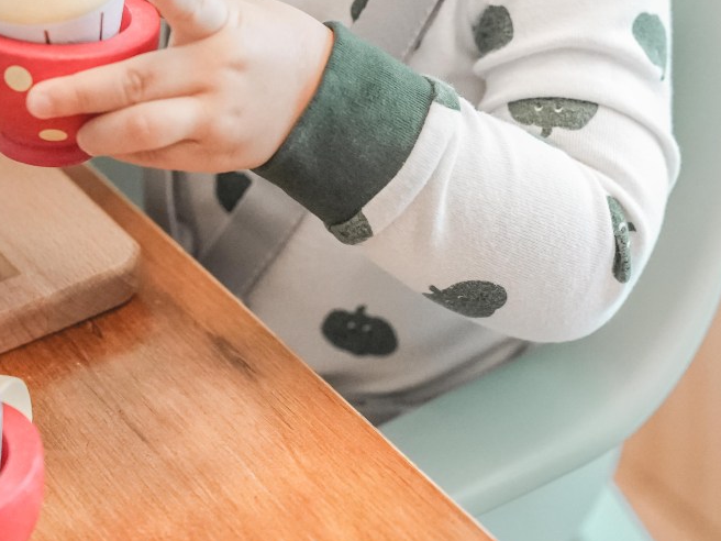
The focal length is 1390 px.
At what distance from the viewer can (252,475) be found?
0.48 m

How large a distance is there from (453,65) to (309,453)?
30 cm

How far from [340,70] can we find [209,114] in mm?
63

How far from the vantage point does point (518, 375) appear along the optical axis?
28.2 inches

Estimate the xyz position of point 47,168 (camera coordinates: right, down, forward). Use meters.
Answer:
(-0.14, -0.05, 0.64)

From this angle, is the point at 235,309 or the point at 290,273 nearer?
the point at 235,309

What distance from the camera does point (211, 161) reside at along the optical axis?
53 cm

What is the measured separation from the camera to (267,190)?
786mm

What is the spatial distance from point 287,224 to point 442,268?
0.59ft

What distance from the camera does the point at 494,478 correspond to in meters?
0.66

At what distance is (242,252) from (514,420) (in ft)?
0.66

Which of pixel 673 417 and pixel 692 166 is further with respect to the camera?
pixel 673 417

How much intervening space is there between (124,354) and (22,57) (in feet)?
0.45

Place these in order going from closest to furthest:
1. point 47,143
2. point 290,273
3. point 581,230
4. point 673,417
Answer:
point 47,143
point 581,230
point 290,273
point 673,417

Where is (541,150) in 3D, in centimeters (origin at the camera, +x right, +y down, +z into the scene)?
(8, -5, 62)

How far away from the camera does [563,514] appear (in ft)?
2.58

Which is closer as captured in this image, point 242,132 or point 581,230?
point 242,132

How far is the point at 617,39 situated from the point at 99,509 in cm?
33

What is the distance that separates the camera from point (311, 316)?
0.80m

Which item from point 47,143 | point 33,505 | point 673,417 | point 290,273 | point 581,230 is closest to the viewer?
point 33,505

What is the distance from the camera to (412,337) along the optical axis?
79cm

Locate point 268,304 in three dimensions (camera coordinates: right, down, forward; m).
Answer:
(-0.05, 0.02, 0.81)

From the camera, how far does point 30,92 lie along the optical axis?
1.55 feet
